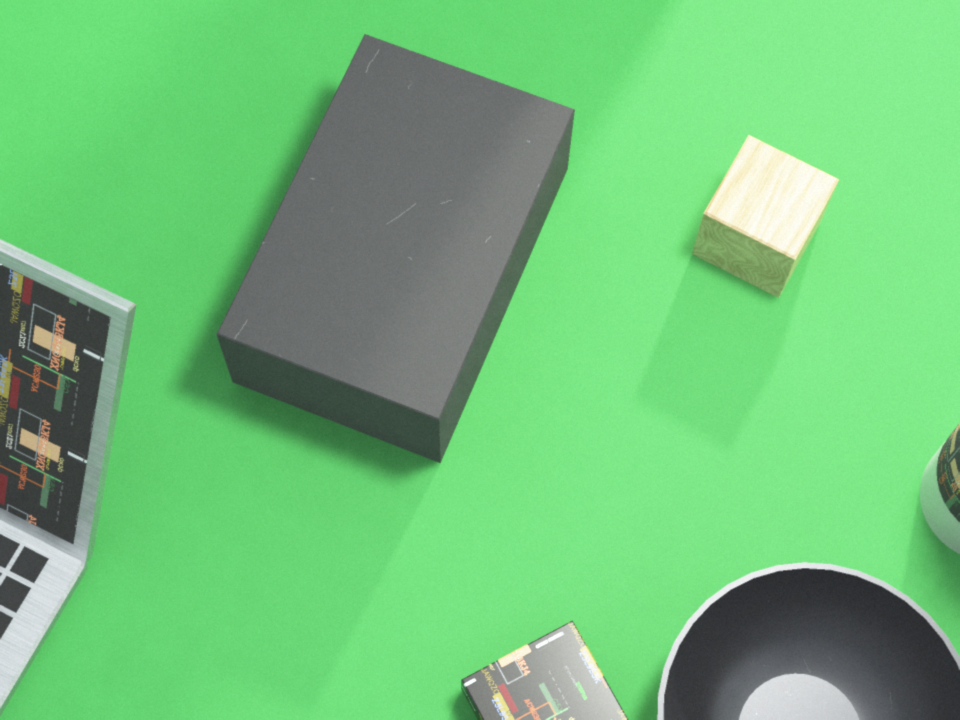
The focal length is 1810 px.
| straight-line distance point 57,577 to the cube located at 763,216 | 17.9 inches |
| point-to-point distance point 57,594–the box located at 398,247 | 10.8 inches |
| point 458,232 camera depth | 40.3 inches |
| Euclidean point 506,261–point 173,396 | 8.6 inches |
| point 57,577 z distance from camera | 40.1 inches |
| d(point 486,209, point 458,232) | 0.8 inches |
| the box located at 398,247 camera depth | 40.2 inches |
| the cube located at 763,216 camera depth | 41.4 inches |
